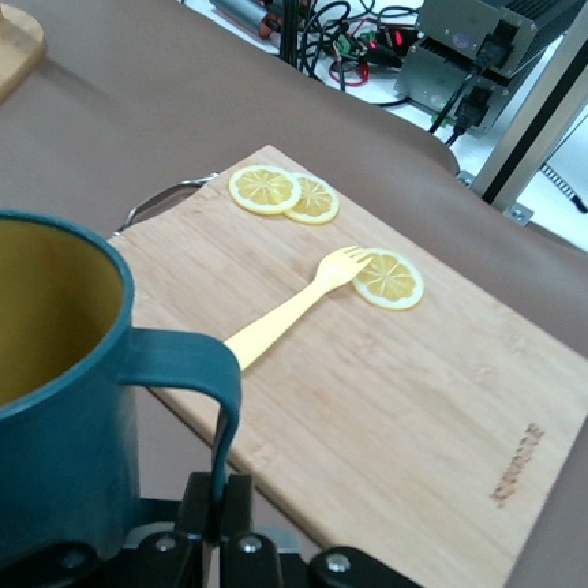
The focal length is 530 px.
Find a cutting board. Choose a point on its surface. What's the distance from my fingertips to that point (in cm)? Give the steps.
Where the fingertips would meet: pixel (220, 525), depth ≈ 16.4 cm
Cutting board: pixel (408, 434), depth ≈ 32.8 cm
Ahead = object depth − fingertip depth = 32.8 − 16.4 = 16.4 cm
Right of the fingertips ≈ 10.6 cm
Down from the fingertips ≈ 0.6 cm
Total distance = √(ahead² + right² + down²) = √(16.4² + 10.6² + 0.6²) = 19.5 cm
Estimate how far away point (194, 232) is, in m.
0.398
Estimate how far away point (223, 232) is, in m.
0.402
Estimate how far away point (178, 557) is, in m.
0.114
